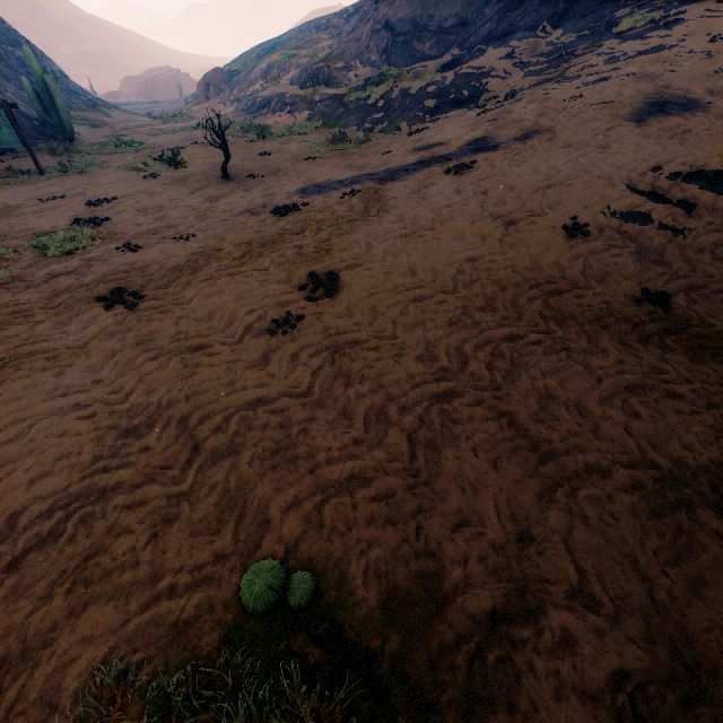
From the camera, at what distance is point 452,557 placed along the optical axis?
8.23 feet

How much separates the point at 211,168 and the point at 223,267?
368 inches

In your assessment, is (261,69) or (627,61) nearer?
(627,61)

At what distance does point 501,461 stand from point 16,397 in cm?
508

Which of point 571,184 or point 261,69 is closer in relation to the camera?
point 571,184

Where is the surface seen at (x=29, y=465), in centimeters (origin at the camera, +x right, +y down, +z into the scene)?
(-298, 94, 325)

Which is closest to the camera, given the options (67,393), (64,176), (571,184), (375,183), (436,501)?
(436,501)

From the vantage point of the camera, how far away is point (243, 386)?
13.1 ft

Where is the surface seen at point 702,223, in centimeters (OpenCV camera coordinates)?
(570, -231, 605)

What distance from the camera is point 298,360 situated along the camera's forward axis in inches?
170

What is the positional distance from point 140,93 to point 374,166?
297 feet

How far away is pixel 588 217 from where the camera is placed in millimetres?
6367

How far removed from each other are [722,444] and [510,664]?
2.76m

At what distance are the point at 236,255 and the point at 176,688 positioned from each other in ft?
20.0

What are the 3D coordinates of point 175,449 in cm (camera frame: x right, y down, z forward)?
(-170, 80, 331)

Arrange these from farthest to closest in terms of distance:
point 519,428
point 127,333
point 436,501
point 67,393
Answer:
point 127,333 → point 67,393 → point 519,428 → point 436,501

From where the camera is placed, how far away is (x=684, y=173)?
21.7ft

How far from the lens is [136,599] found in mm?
2377

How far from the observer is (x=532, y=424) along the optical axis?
342 centimetres

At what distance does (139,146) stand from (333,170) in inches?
497

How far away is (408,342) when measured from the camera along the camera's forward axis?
4.50 m

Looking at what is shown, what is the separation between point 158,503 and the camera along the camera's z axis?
290 centimetres

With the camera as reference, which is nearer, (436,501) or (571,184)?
(436,501)
